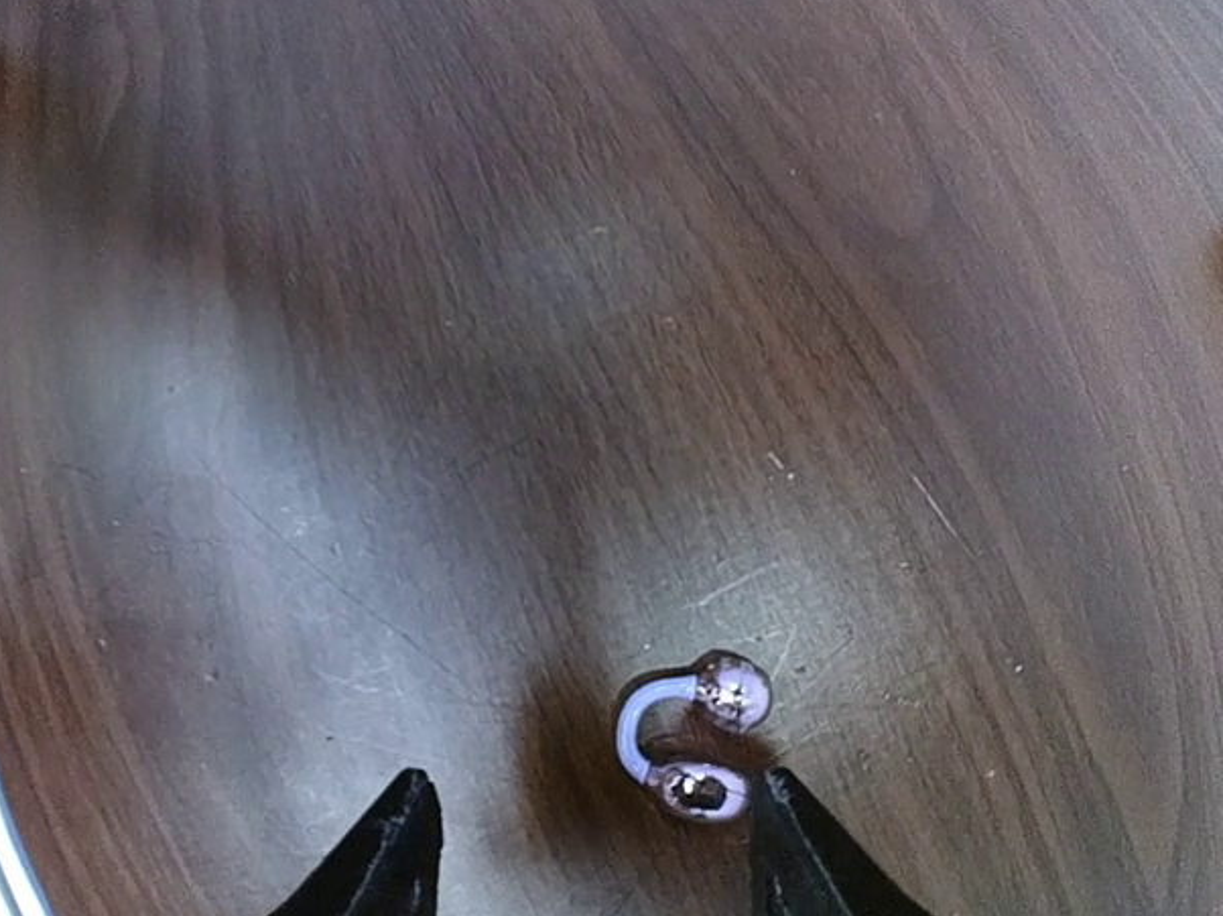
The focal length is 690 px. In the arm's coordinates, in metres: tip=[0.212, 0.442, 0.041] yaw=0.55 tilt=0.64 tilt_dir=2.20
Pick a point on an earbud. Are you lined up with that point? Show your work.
Earbud: pixel (724, 683)
Where the gripper would land, going straight down: (602, 765)
Offset right in the image ≈ 0.022 m
Offset up in the image ≈ 0.016 m
Image right, in the arm's axes = (cos(yaw), sin(yaw)) = (cos(0.55), sin(0.55)) = (0.853, 0.523)
Image up, in the arm's axes = (-sin(yaw), cos(yaw)) = (-0.523, 0.853)
Move = offset right × image right + offset up × image up = 0.022 × (0.853, 0.523) + 0.016 × (-0.523, 0.853) = (0.010, 0.025) m
Goal = tip + move = (0.212, 0.442) + (0.010, 0.025) = (0.222, 0.467) m
Distance to move = √(0.010² + 0.025²) = 0.027 m
Lined up (within 0.02 m)? 0.027 ≥ 0.02, so no
